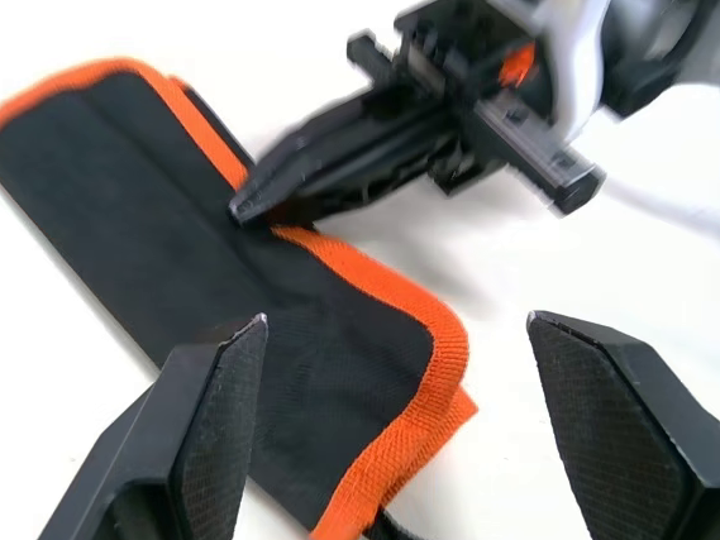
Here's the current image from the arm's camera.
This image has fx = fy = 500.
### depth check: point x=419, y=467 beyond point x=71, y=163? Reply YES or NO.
NO

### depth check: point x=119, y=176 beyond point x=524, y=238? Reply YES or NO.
NO

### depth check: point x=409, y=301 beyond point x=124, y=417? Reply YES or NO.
YES

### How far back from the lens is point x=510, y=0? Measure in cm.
Maybe 15.3 cm.

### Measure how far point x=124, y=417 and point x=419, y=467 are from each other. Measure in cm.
Roughly 9.3 cm in a straight line.

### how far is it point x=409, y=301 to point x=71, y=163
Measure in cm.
I get 12.2 cm.

